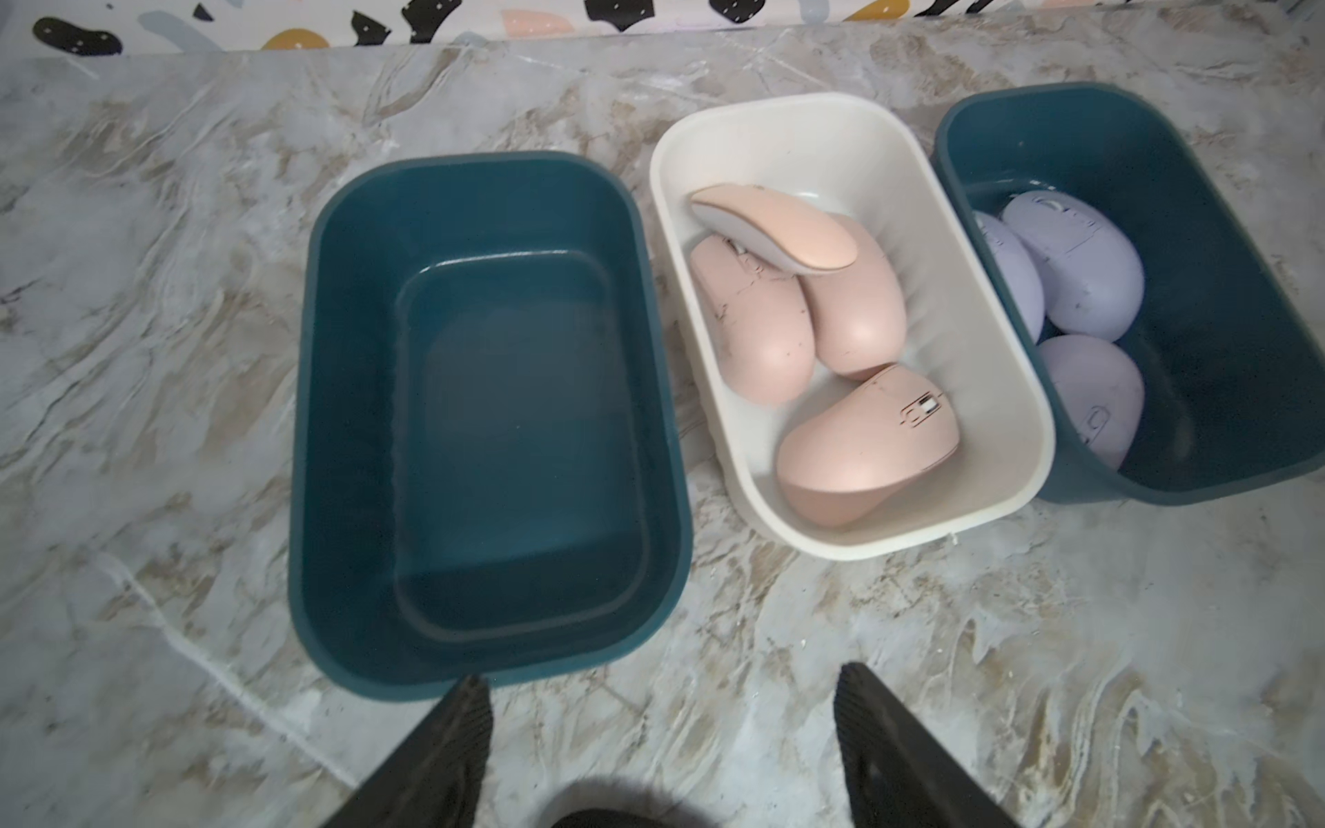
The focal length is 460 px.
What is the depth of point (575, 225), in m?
0.282
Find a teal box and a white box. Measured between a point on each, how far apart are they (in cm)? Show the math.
Teal box: at (303, 402), depth ≈ 20.1 cm
White box: at (1004, 343), depth ≈ 23.3 cm
Difference across the image ≈ 33.0 cm
Depth difference = 23.3 − 20.1 = 3.2 cm
Straight-line distance = √(difference across the image² + depth difference²) = √(33.0² + 3.2²) = 33.2 cm
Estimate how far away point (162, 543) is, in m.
0.242
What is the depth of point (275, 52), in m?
0.342
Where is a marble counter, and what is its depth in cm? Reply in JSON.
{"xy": [142, 286], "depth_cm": 28.1}
